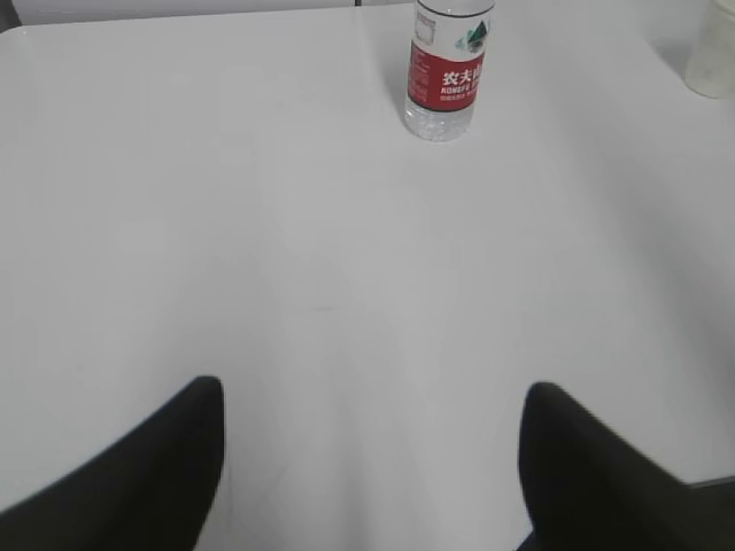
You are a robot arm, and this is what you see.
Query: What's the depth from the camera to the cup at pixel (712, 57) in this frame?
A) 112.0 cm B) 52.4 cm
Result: B)
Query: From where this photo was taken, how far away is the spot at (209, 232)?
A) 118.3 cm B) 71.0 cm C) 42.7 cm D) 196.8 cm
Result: C)
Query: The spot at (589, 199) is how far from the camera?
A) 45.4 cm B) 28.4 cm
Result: A)
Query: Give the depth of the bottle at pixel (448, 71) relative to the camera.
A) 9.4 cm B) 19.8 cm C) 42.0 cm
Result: C)
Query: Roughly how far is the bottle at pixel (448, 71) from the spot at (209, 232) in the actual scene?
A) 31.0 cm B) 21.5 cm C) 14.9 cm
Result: B)
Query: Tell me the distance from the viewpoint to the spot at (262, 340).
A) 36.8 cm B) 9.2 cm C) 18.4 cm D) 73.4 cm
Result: A)
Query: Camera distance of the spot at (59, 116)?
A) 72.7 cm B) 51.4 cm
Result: B)
